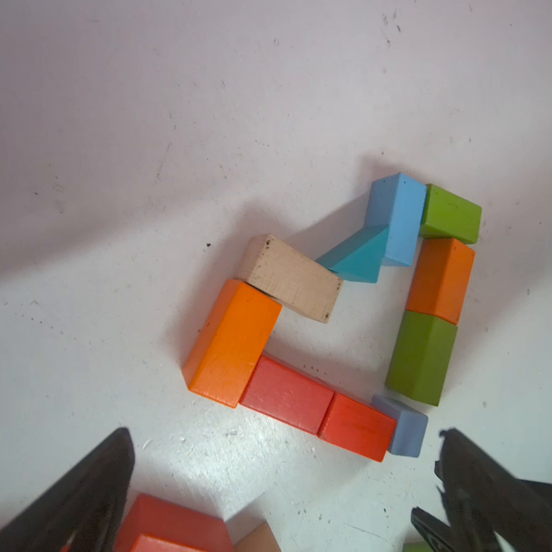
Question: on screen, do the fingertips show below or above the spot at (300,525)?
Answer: above

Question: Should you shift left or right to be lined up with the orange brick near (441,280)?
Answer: right

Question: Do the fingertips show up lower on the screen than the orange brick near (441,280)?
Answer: yes

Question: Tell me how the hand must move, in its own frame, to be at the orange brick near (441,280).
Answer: right by 4.8 inches / down by 1.0 inches / forward by 5.8 inches

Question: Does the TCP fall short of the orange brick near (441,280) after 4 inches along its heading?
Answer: yes

